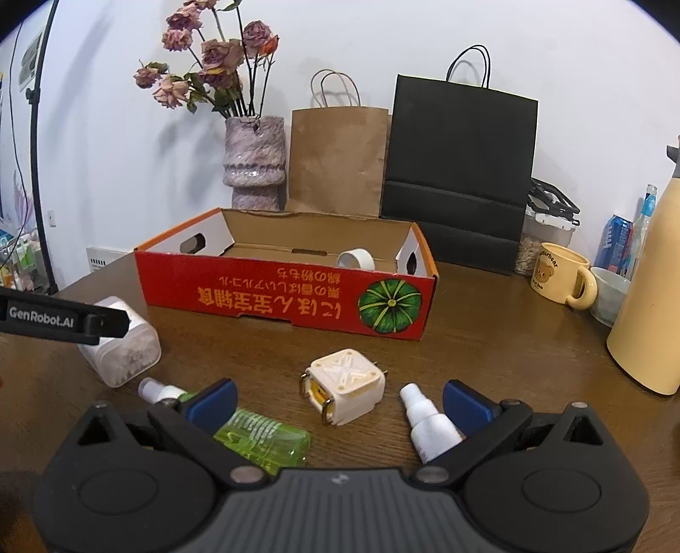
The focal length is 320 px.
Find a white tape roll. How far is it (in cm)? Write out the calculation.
Position in the image: (357, 258)
Opposite edges: (338, 256), (373, 260)
Size in pixels = sqrt((373 - 338)**2 + (260 - 256)**2) = 35 px
Actual size ~ 4.6 cm
Depth = focal length * actual size / size in pixels = 320 * 4.6 / 35 = 42.1 cm
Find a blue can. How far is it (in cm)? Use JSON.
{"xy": [610, 258], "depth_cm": 48.8}
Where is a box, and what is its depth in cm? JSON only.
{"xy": [225, 262], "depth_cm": 29.1}
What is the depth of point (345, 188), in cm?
57.6
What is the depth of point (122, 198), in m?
0.84
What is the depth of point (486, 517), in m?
0.04
